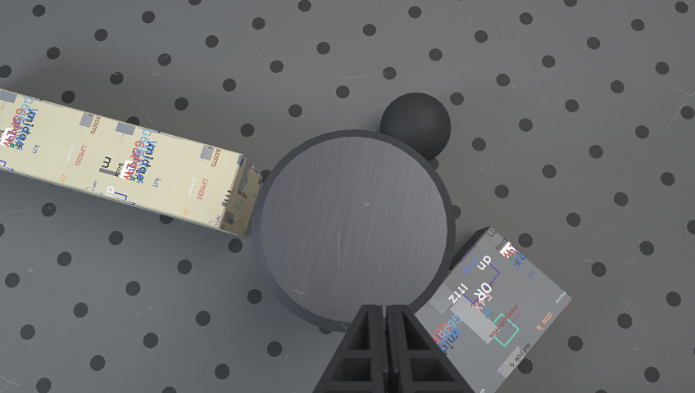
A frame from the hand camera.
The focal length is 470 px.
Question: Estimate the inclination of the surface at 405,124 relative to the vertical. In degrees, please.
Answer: 64

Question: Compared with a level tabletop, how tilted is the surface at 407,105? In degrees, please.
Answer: 30

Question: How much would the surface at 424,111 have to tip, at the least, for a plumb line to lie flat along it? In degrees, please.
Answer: 79

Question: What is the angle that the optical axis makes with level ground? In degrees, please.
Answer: 80

